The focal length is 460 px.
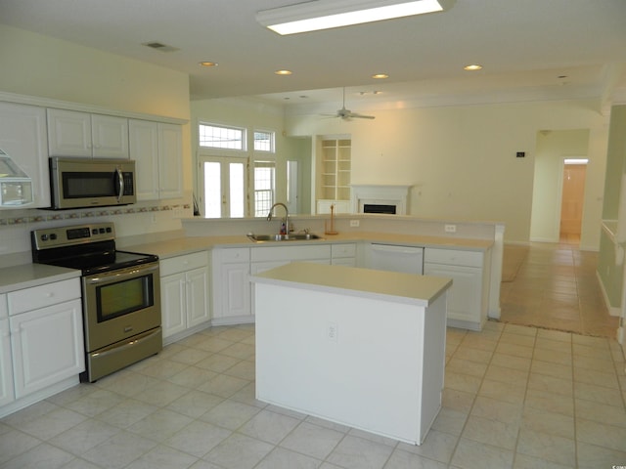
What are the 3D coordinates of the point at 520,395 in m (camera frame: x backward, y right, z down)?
(-3.30, 1.48, 1.15)

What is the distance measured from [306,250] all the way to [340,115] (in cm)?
427

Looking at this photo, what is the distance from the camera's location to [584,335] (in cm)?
451

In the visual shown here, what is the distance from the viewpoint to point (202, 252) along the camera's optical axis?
437cm

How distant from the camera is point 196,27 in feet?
11.0

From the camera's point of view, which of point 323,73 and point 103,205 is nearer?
point 103,205

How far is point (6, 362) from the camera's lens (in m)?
2.87

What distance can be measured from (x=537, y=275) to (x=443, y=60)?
424cm

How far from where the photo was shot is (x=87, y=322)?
331 cm

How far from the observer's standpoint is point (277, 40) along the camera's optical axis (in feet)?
12.1

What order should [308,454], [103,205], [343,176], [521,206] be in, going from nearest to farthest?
[308,454] → [103,205] → [521,206] → [343,176]

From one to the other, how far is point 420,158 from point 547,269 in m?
3.63

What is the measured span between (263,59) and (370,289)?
2.63m

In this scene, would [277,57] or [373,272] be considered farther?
[277,57]

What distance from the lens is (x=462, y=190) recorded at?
9.67 m

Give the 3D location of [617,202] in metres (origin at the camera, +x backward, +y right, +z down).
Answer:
(-6.03, 3.97, -0.41)

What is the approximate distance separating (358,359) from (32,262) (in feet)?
8.34

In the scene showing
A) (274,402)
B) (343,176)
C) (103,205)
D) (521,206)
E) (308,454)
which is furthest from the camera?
(343,176)

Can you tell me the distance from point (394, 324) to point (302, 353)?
0.67 m

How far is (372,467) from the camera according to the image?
2.46 meters

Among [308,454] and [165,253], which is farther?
[165,253]

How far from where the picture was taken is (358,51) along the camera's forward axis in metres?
3.99

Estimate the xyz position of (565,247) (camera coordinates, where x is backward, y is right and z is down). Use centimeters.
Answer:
(-977, 533, 28)
